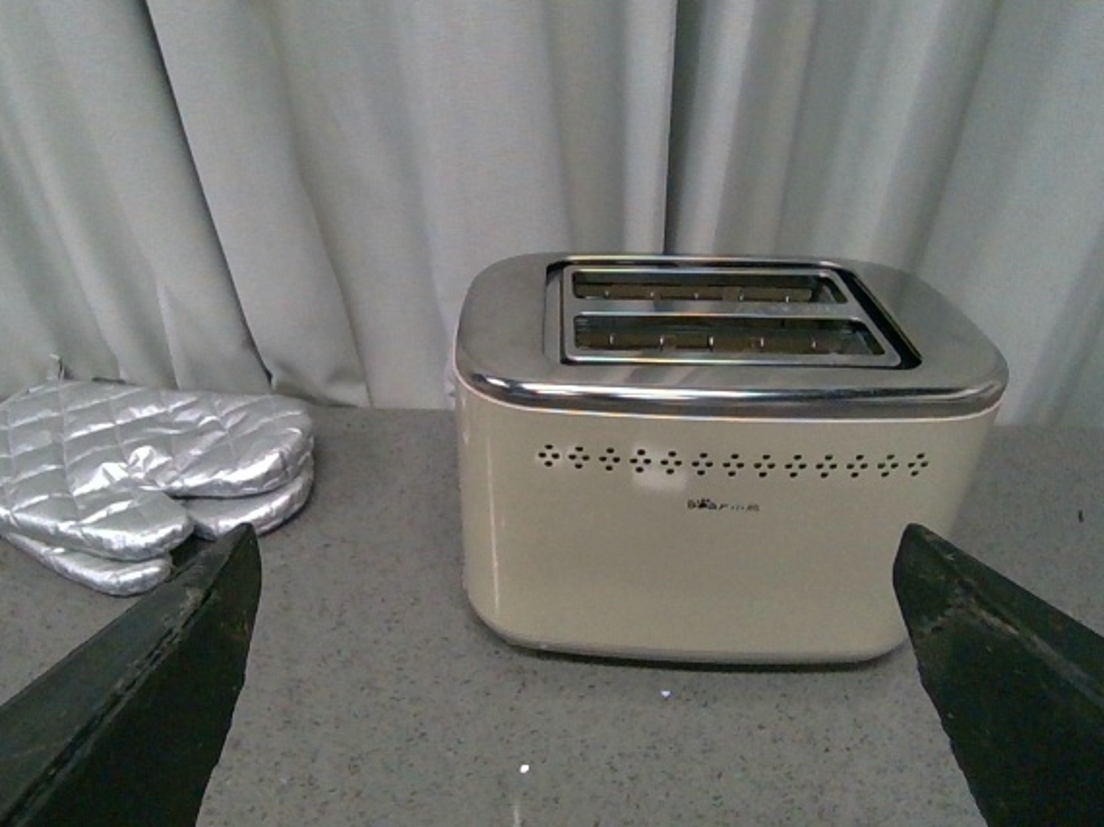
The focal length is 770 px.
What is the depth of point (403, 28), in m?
0.48
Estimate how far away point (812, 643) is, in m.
0.38
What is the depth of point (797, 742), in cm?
37.1
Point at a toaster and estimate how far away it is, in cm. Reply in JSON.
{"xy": [731, 516], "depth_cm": 34.3}
